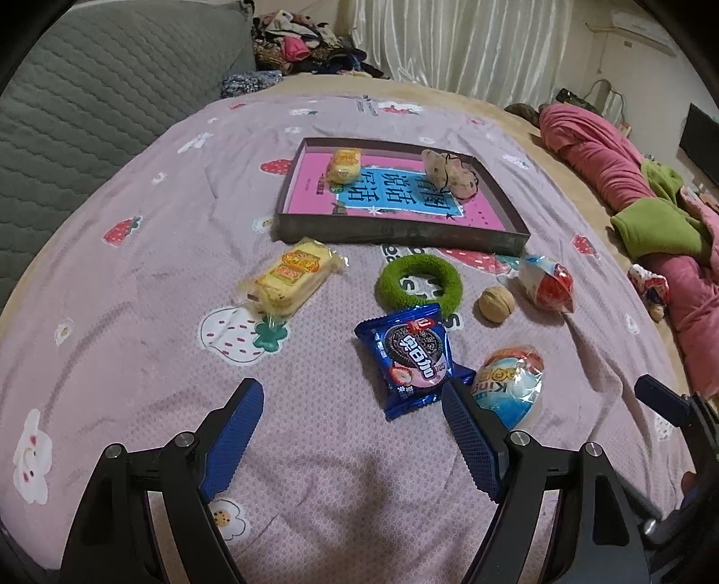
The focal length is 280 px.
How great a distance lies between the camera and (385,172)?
0.39 m

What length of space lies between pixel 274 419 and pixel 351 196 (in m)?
0.29

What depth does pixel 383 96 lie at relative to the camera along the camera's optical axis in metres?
0.80

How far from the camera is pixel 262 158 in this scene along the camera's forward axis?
39.5 cm

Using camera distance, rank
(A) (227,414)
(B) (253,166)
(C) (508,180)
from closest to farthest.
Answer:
1. (A) (227,414)
2. (B) (253,166)
3. (C) (508,180)

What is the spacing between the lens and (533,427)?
16.7 centimetres

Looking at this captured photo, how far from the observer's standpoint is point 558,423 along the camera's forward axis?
0.17m

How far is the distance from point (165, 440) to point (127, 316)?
12.8cm

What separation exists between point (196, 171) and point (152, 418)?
38.7cm

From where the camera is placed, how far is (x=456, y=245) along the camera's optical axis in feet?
0.98

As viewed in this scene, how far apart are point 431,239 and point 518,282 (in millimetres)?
111

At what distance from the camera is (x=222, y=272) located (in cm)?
24.2

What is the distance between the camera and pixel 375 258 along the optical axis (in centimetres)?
28.1

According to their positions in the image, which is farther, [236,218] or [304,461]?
[236,218]

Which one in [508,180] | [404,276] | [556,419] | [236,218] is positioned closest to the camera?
[556,419]

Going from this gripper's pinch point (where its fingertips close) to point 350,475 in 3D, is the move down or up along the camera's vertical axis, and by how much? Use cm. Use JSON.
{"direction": "down", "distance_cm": 6.8}

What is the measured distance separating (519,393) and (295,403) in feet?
0.48

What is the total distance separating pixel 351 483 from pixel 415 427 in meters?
0.06

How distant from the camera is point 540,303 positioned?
0.760 feet

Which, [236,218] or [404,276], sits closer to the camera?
[404,276]

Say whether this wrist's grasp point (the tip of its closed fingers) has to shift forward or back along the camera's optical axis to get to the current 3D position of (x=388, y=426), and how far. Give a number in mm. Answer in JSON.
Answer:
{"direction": "forward", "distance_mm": 43}

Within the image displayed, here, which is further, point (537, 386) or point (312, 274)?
point (312, 274)

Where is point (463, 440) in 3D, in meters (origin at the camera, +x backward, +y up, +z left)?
(-0.090, -0.050, -0.041)

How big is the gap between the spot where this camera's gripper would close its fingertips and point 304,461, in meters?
0.07

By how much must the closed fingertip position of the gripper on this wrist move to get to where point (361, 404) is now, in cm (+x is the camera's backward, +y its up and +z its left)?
(-5.3, -3.1, -0.5)

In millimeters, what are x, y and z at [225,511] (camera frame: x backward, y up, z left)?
(-125, -128, 81)

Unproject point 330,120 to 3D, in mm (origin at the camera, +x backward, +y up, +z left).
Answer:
(-509, 411, 54)
